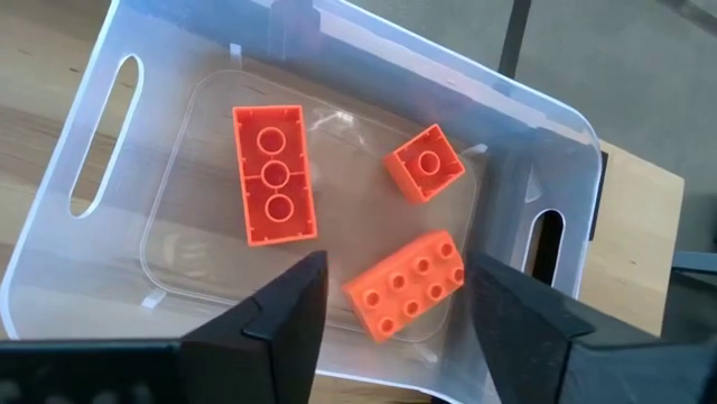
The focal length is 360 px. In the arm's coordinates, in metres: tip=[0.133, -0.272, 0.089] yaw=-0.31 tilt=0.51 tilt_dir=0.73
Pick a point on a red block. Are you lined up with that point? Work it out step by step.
Red block: pixel (424, 166)
Where the gripper would land: (334, 249)
Gap right in the picture ≈ 0.045 m
Gap up in the picture ≈ 0.046 m
Picture right, in the arm's axes = (cos(yaw), sin(yaw)) = (cos(-0.31), sin(-0.31)) = (0.952, -0.305)
Picture up, in the arm's axes = (-sin(yaw), cos(yaw)) = (0.305, 0.952)
Move = gap right * picture right + gap up * picture up = 0.045 * (0.952, -0.305) + 0.046 * (0.305, 0.952) = (0.057, 0.030) m
Target = tip + move = (0.133, -0.272) + (0.057, 0.030) = (0.190, -0.242) m
Distance to move = sqrt(0.057^2 + 0.030^2) = 0.064 m
Lined up (within 0.02 m)? 0.064 >= 0.02, so no
